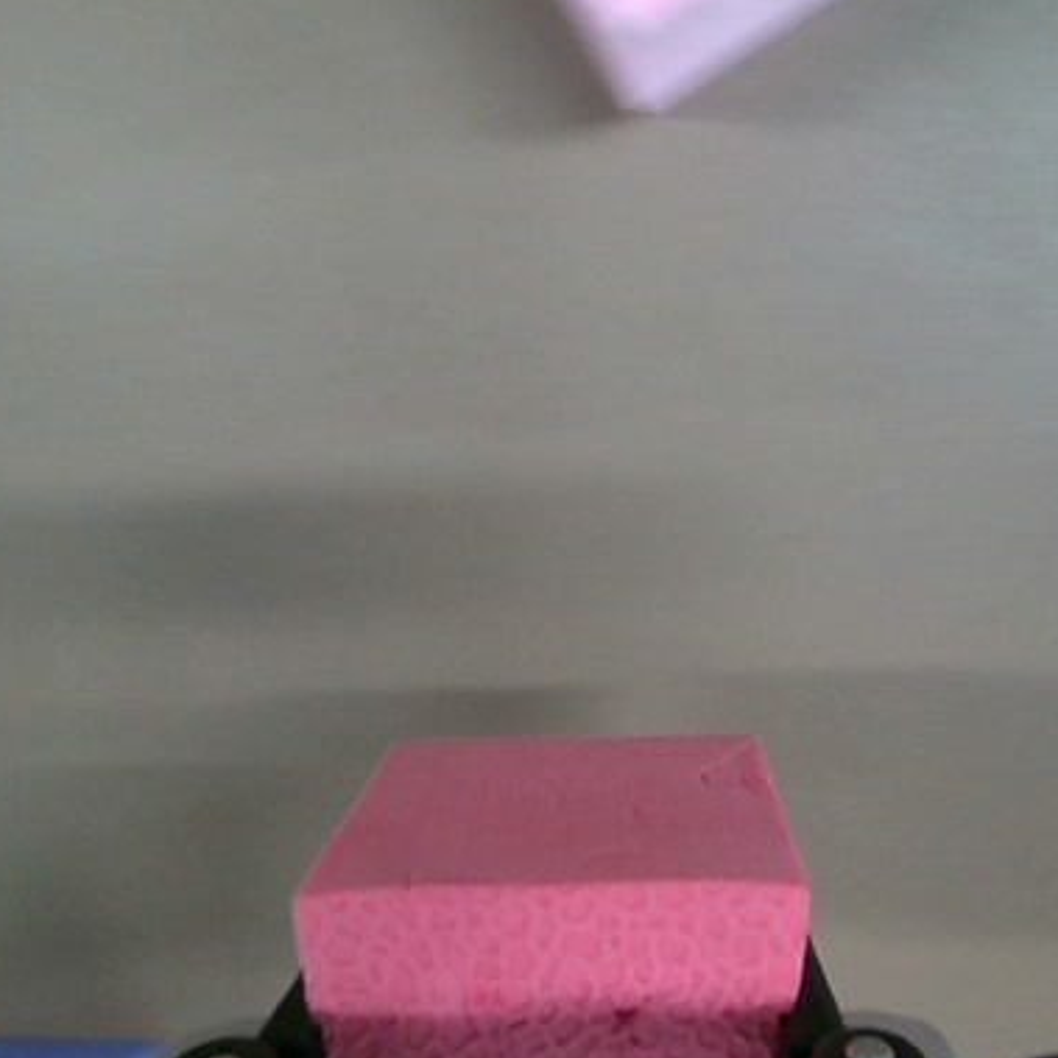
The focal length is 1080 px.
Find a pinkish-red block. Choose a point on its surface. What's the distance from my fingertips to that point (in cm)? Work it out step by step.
Where the fingertips would meet: at (568, 953), depth ≈ 16.4 cm
Pinkish-red block: at (551, 925), depth ≈ 12.0 cm
Forward = object depth - fingertip depth = 12.0 - 16.4 = -4.4 cm
Right of the fingertips ≈ 0.1 cm
Down from the fingertips ≈ -1.9 cm
Straight-line distance = √(forward² + right² + down²) = √((-4.4)² + 0.1² + (-1.9)²) = 4.8 cm
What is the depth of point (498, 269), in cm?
24.1
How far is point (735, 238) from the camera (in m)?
0.24
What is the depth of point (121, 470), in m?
0.25
